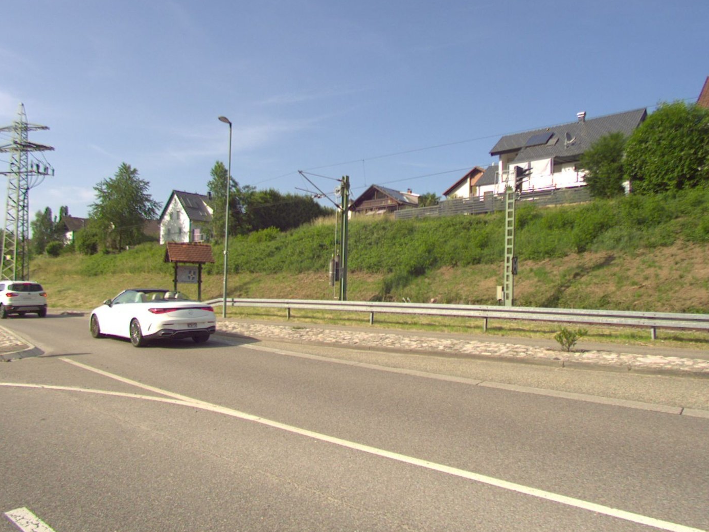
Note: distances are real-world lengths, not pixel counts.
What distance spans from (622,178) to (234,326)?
27021 mm

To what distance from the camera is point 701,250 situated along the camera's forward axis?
73.9 feet

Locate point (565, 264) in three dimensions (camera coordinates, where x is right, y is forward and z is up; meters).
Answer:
(10.74, 26.31, 0.09)

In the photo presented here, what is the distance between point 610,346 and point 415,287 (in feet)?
63.6

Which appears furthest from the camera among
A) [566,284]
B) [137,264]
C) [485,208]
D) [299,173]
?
[137,264]

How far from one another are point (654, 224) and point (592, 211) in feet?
12.9

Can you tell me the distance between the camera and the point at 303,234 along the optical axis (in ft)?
152

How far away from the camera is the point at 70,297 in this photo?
3162 cm

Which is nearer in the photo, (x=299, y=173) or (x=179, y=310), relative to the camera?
(x=179, y=310)

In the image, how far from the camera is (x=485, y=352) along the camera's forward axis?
9.86m

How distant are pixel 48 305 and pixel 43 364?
49.7 ft

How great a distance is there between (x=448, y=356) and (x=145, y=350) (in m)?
6.45

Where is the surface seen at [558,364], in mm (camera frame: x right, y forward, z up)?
(3602, 9066, -1690)

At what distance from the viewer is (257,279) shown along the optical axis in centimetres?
4338

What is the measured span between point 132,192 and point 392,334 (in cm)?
7600

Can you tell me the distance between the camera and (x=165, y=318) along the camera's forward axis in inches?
428

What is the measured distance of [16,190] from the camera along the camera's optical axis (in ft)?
122

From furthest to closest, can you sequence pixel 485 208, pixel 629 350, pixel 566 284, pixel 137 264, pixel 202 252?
pixel 137 264 > pixel 485 208 > pixel 202 252 > pixel 566 284 > pixel 629 350

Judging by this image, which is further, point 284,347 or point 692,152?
point 692,152

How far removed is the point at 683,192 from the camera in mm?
26459

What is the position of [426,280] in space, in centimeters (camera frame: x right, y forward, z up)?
(438, 3136, -83)

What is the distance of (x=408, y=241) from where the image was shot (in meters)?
37.1

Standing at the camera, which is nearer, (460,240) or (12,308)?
(12,308)
